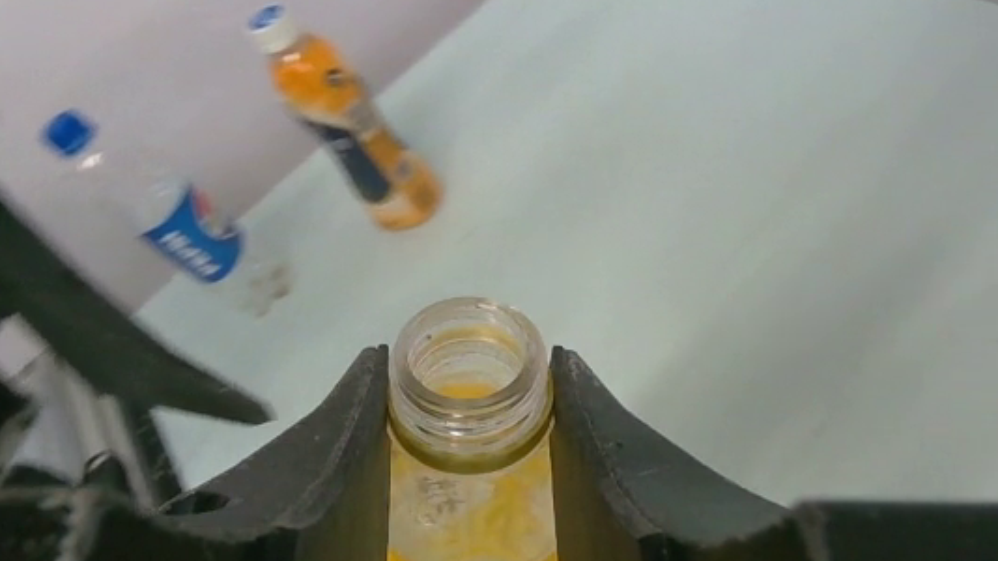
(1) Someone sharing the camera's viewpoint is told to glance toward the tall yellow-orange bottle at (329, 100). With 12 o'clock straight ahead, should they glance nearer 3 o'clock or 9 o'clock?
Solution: 9 o'clock
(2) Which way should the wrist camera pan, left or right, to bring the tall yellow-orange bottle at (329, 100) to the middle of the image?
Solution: left
